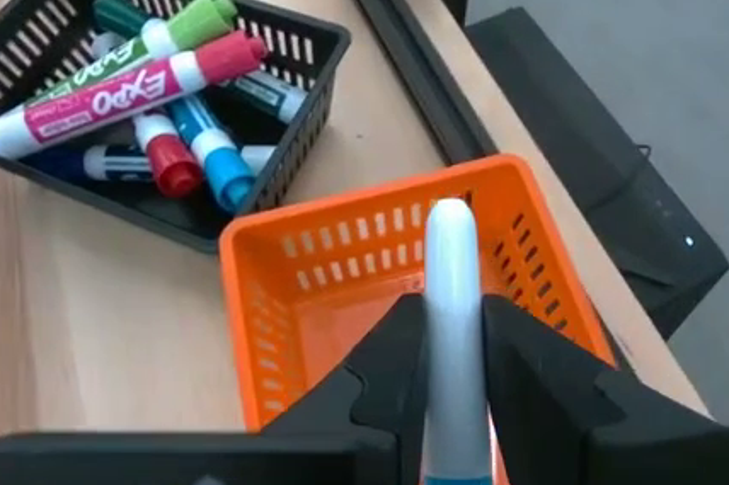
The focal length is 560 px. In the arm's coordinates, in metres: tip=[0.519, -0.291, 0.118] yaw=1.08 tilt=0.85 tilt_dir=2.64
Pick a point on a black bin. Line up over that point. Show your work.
Black bin: at (132, 79)
Going straight down, the gripper lands at: (452, 311)
Offset right in the image: about -0.122 m
Offset up in the image: about 0.124 m
Image right, in the arm's axes = (cos(yaw), sin(yaw)) = (cos(1.08), sin(1.08)) = (0.471, 0.882)
Image up, in the arm's axes = (-sin(yaw), cos(yaw)) = (-0.882, 0.471)
Move = offset right * image right + offset up * image up = -0.122 * (0.471, 0.882) + 0.124 * (-0.882, 0.471) = (-0.167, -0.049) m
Goal = tip + move = (0.519, -0.291) + (-0.167, -0.049) = (0.352, -0.340) m
Distance to move = sqrt((-0.167)^2 + (-0.049)^2) = 0.174 m
Already lined up (within 0.02 m)? 0.174 >= 0.02, so no
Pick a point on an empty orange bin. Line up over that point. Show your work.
Empty orange bin: at (361, 276)
Going straight down, the gripper lands at: (452, 311)
Offset right in the image: about -0.026 m
Offset up in the image: about 0.052 m
Image right, in the arm's axes = (cos(yaw), sin(yaw)) = (cos(1.08), sin(1.08)) = (0.471, 0.882)
Image up, in the arm's axes = (-sin(yaw), cos(yaw)) = (-0.882, 0.471)
Move = offset right * image right + offset up * image up = -0.026 * (0.471, 0.882) + 0.052 * (-0.882, 0.471) = (-0.058, 0.002) m
Goal = tip + move = (0.519, -0.291) + (-0.058, 0.002) = (0.461, -0.289) m
Distance to move = sqrt((-0.058)^2 + 0.002^2) = 0.058 m
Already lined up (within 0.02 m)? 0.058 >= 0.02, so no
